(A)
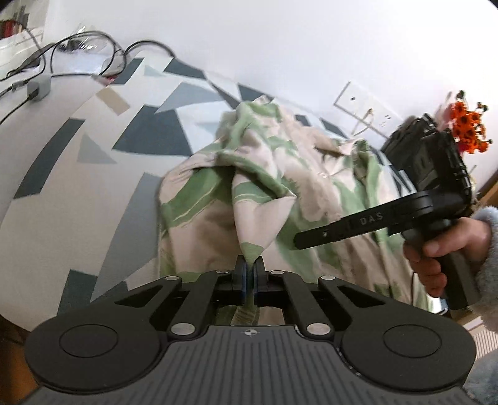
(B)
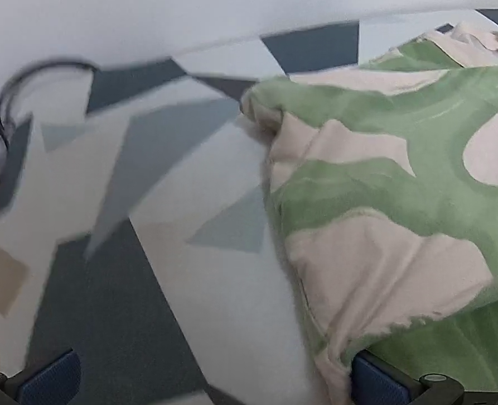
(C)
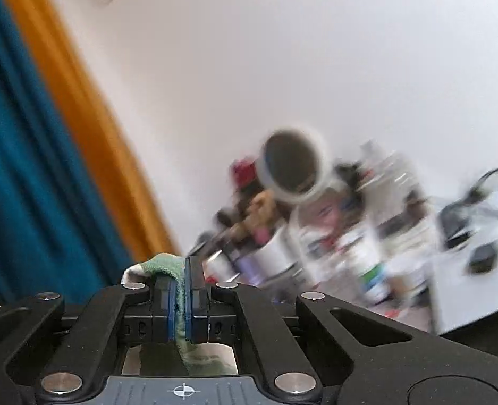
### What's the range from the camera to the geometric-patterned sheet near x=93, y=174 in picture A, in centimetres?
20.3 cm

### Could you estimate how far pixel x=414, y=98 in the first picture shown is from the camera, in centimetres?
57.1 cm

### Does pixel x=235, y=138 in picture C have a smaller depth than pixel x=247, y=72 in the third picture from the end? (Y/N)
N

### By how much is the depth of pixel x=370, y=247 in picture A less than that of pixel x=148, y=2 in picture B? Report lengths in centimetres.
6.1 cm

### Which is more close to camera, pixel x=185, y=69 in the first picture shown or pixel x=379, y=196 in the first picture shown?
Pixel x=379, y=196 in the first picture shown

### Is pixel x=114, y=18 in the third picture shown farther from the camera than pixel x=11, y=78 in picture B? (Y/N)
Y

